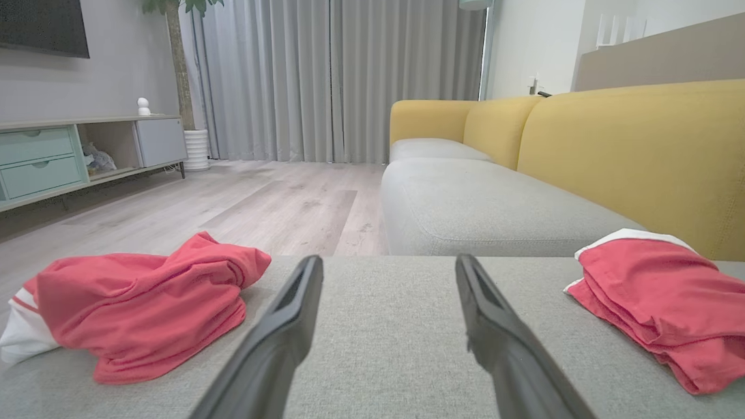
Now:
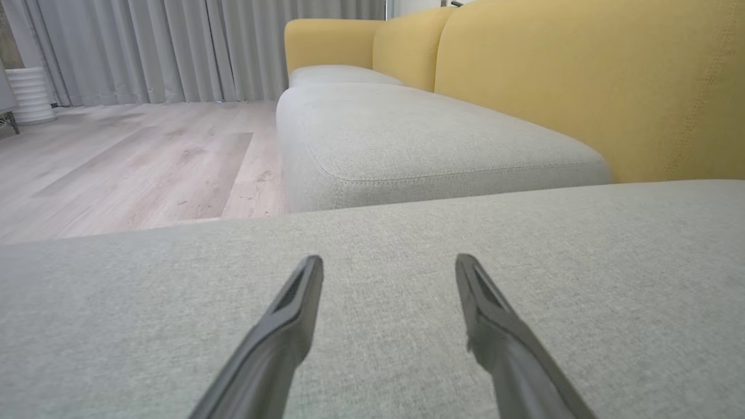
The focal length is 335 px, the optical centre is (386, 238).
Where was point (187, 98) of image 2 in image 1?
[306, 158]
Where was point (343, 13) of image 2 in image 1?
[441, 93]
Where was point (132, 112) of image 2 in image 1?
[264, 168]
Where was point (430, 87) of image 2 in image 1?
[514, 165]
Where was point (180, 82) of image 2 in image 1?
[302, 146]
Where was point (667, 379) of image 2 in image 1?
[584, 337]
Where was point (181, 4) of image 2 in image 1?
[312, 86]
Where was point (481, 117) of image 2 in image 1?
[550, 197]
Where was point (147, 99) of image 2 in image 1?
[275, 158]
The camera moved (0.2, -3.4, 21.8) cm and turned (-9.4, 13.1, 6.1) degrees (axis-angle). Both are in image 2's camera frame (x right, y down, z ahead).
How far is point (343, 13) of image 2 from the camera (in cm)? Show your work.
Match in image 1: (441, 93)
Lens distortion: small
With the camera's turn undone = (441, 93) rotated by (9.4, -13.1, -6.1) degrees = (345, 22)
Parallax in y = 22 - 13 = 9 px, too small to triangulate
Depth: about 303.6 cm
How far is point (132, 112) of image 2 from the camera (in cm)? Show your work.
Match in image 1: (264, 168)
Lens distortion: too large to triangulate
Depth: about 255.6 cm
